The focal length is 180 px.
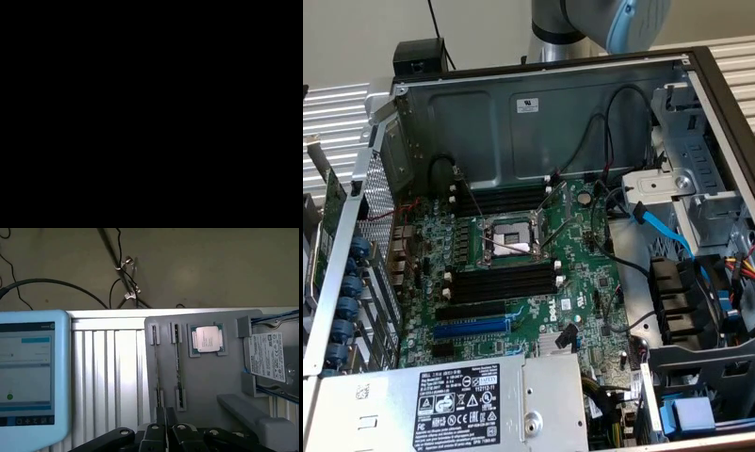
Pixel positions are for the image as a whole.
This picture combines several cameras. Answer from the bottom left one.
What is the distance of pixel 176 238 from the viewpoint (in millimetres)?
1225

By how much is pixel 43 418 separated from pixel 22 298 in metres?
1.21

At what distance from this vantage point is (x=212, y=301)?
1195 millimetres

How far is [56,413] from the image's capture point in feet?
0.94

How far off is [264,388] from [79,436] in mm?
313

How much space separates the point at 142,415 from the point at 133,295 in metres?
0.57

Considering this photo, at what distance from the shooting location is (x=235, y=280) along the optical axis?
1205 mm

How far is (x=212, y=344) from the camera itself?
0.30 meters

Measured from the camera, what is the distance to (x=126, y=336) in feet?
1.08

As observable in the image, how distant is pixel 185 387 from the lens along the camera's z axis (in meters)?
0.31

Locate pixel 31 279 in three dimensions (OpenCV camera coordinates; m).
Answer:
(-0.241, -0.129, 0.373)

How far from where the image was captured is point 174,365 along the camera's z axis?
0.32 m

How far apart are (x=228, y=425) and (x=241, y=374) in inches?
3.53

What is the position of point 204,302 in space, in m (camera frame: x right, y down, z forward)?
(0.363, -0.259, 1.195)

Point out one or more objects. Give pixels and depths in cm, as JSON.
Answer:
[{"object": "silver hard drive", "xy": [268, 354], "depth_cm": 24.5}, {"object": "square silver processor chip", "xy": [208, 339], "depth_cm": 30.4}, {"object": "ram", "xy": [178, 363], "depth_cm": 30.6}, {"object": "tray", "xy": [210, 386], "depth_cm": 31.4}]

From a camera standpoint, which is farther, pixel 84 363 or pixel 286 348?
pixel 84 363

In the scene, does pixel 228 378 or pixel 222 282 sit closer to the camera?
pixel 228 378

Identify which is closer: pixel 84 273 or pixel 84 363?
pixel 84 363
